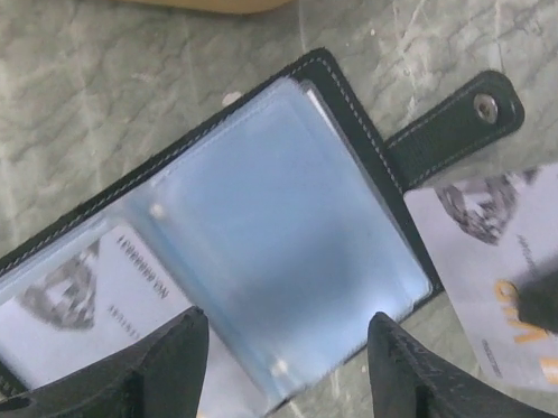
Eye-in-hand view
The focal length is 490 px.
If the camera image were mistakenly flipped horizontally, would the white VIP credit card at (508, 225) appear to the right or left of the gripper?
left
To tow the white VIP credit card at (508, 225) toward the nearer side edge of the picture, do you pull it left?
no
